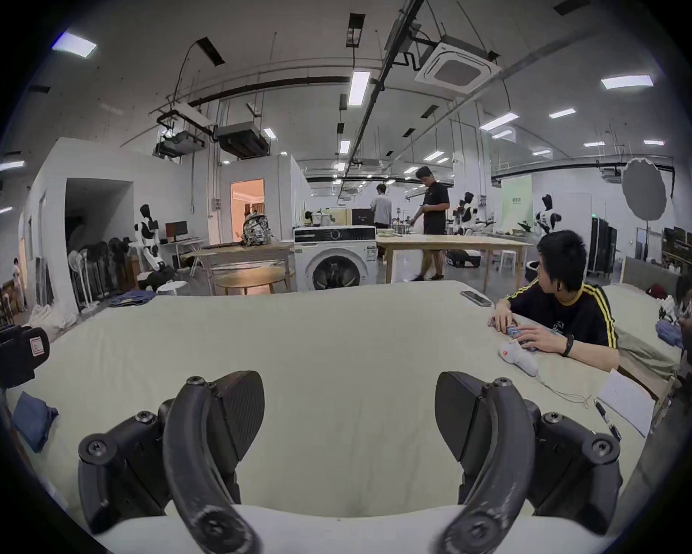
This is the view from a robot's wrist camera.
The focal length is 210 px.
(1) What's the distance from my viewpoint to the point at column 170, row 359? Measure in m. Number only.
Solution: 0.424
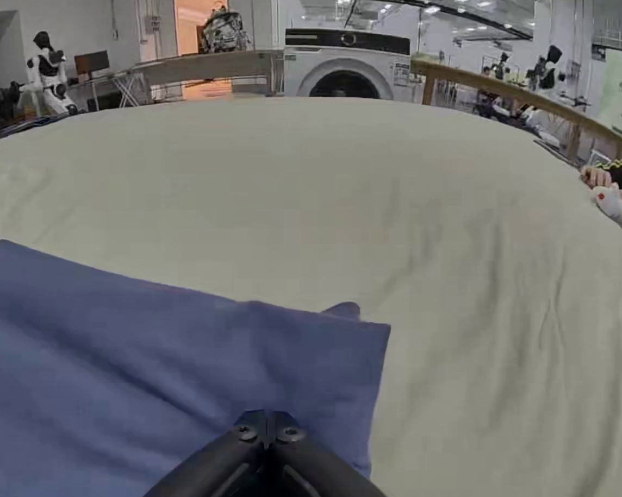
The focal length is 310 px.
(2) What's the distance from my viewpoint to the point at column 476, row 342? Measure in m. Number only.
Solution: 0.153
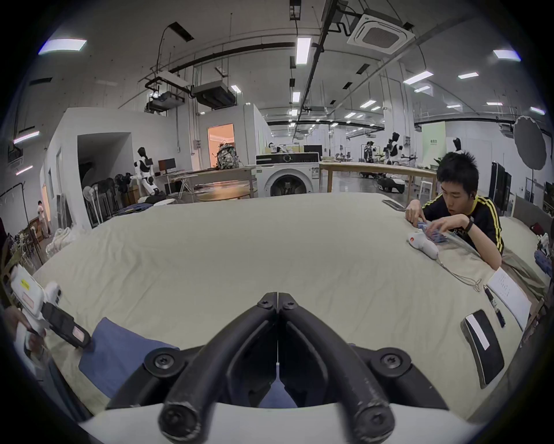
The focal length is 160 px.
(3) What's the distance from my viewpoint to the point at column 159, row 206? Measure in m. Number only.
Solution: 1.044
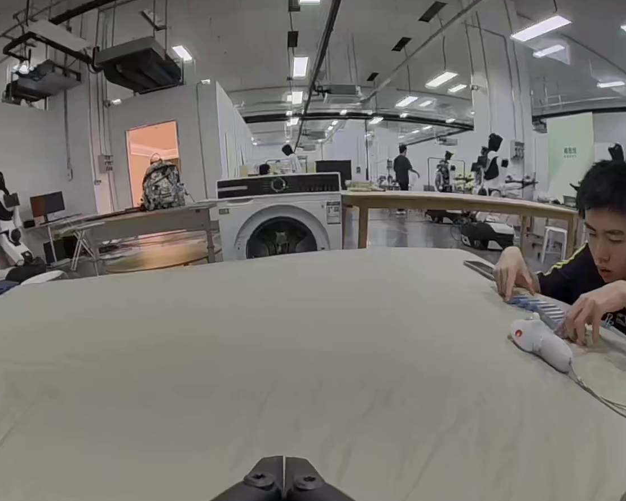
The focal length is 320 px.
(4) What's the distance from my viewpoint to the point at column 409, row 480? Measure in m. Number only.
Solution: 0.216
